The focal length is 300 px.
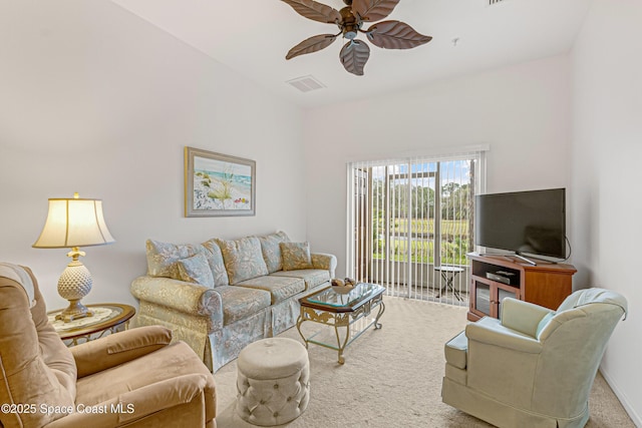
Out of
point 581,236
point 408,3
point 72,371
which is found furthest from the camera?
point 581,236

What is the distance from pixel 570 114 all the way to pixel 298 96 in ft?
11.6

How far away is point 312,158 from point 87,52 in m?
3.34

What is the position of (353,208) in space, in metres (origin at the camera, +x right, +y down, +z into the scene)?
(0.54, -0.08, 5.03)

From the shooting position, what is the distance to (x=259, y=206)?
172 inches

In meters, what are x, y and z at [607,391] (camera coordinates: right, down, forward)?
(2.09, 1.29, 2.21)

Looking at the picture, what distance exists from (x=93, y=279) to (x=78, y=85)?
5.21ft

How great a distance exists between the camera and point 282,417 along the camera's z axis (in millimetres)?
1859

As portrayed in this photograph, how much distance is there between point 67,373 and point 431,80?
4.63 meters

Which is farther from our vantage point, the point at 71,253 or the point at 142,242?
the point at 142,242

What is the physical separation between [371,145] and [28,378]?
14.7 ft

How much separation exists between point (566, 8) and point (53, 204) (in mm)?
4412

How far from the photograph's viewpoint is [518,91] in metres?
3.79

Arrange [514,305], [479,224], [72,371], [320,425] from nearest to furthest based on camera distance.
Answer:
[72,371]
[320,425]
[514,305]
[479,224]

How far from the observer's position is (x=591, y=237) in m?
2.80

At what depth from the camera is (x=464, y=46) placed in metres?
3.32

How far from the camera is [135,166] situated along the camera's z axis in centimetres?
287

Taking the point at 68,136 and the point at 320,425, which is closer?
the point at 320,425

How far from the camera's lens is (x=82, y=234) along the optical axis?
79.4 inches

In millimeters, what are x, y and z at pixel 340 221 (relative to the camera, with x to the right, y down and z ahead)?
(325, 117, 5043)

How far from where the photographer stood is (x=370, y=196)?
490 centimetres

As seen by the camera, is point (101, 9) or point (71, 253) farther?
point (101, 9)

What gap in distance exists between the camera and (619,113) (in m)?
2.18
